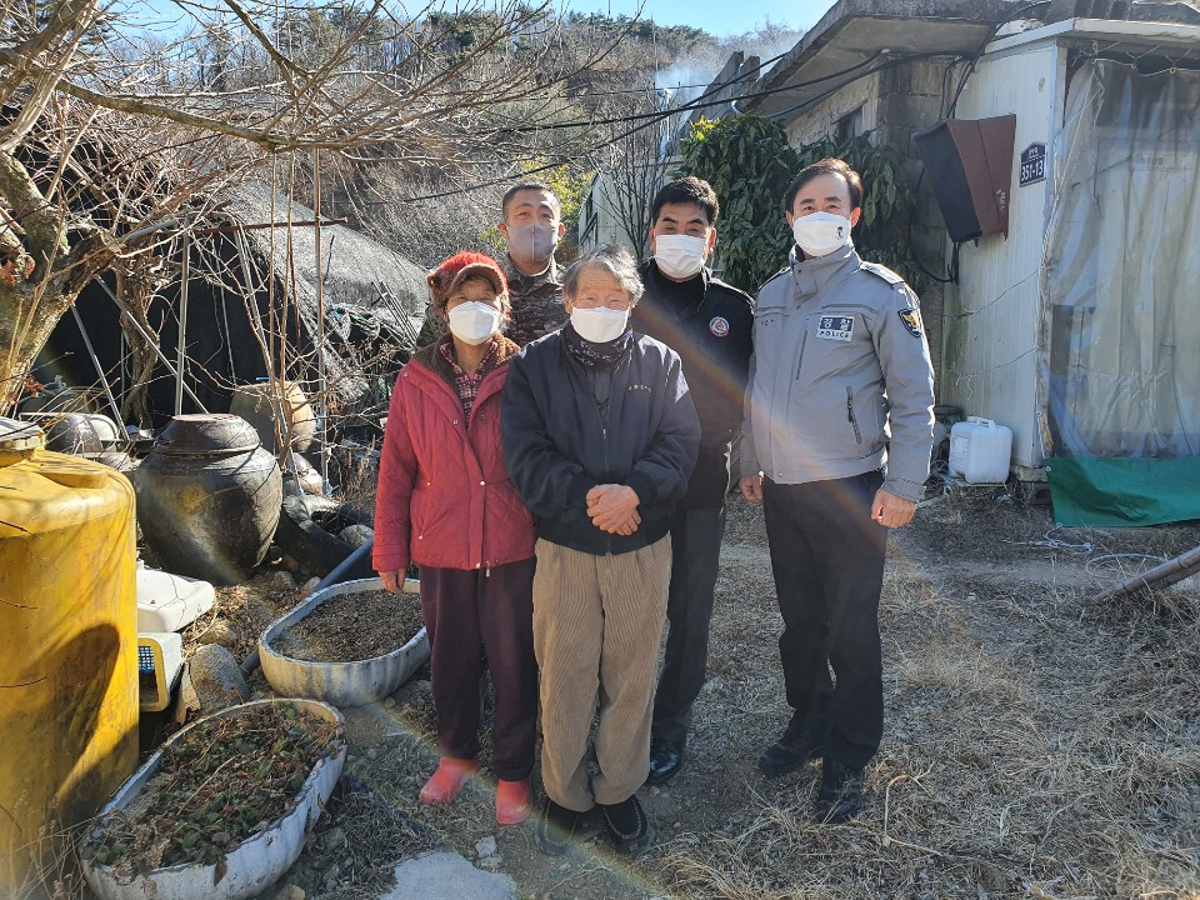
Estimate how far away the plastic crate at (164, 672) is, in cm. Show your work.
Endpoints: (160, 633), (161, 712)
Physical span ~ 27.3 cm
Span in the image = sqrt((161 - 160)**2 + (712 - 633)**2) = 79 px
Focal length ~ 820 px
Distance = focal length * physical span / span in the image = 820 * 27.3 / 79 = 283.4 cm
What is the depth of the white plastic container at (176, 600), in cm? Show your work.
Endpoints: (136, 599), (215, 599)
Physical span ~ 35.9 cm
Span in the image = 215 - 136 = 79 px
Distance = focal length * physical span / span in the image = 820 * 35.9 / 79 = 372.6 cm
